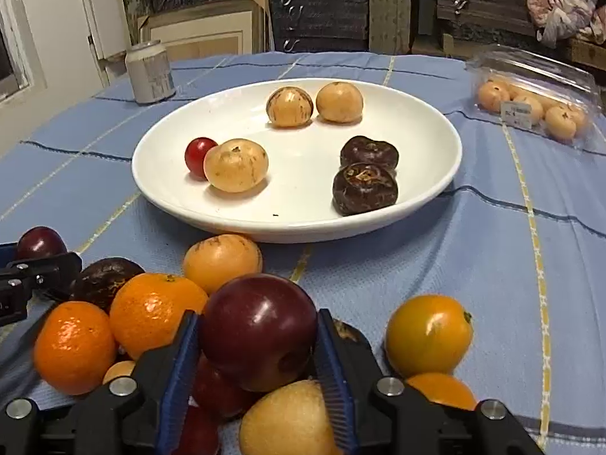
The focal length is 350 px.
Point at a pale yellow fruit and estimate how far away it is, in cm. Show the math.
Location: (236, 164)
Edge pixels: (208, 179), (265, 151)
Size in pixels = √((265 - 208)² + (179 - 151)²) = 64 px
Physical size ≈ 4.3 cm
Distance = focal length · physical size / size in pixels = 350 · 4.3 / 64 = 23.5 cm
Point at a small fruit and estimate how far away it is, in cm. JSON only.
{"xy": [427, 338], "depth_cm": 12.1}
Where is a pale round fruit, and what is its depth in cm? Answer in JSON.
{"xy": [287, 444], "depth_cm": 9.5}
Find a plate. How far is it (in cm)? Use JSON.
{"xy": [290, 211], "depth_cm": 22.9}
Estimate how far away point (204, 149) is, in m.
0.26
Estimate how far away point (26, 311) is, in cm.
14.0
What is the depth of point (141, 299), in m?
0.14
